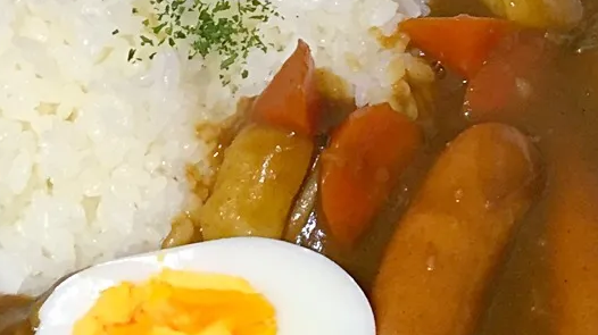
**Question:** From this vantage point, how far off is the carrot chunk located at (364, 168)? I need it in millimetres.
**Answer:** 352 mm

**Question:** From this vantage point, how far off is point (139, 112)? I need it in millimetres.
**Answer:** 370 mm

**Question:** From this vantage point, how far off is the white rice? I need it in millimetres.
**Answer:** 373 mm

